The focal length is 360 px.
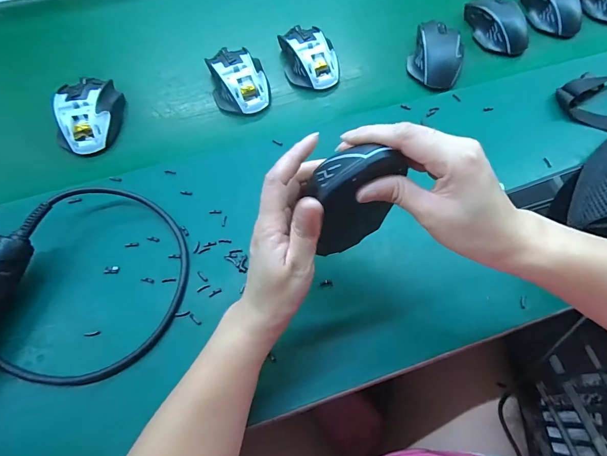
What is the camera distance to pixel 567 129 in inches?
17.19

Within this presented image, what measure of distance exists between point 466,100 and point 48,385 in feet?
1.843

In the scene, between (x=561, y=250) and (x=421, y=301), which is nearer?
(x=561, y=250)

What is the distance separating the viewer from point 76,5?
58.7cm

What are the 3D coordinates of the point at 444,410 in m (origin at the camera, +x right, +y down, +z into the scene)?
(0.201, 0.258, 0.504)

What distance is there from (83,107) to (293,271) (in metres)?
0.370

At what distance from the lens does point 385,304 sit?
0.367m

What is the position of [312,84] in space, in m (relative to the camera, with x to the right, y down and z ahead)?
(0.014, -0.195, 0.479)

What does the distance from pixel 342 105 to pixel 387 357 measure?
1.045 ft

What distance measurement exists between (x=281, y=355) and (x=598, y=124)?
475mm

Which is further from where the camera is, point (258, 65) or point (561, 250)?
point (258, 65)

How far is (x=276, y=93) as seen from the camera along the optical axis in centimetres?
49.0

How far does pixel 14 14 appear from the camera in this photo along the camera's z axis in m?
0.583

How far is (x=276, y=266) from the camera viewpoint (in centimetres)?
24.6

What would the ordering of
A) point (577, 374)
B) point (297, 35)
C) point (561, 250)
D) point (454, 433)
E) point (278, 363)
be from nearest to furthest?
point (561, 250)
point (278, 363)
point (577, 374)
point (454, 433)
point (297, 35)

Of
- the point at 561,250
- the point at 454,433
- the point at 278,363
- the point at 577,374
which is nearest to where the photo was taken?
the point at 561,250

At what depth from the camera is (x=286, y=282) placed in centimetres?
25.1

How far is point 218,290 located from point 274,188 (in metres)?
0.161

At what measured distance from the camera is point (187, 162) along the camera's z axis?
17.18 inches

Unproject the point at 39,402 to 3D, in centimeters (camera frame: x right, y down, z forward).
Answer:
(-24.2, 16.0, 34.5)

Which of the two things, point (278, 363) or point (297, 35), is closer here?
point (278, 363)

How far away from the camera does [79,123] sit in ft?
1.459

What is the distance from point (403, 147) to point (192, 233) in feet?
0.844
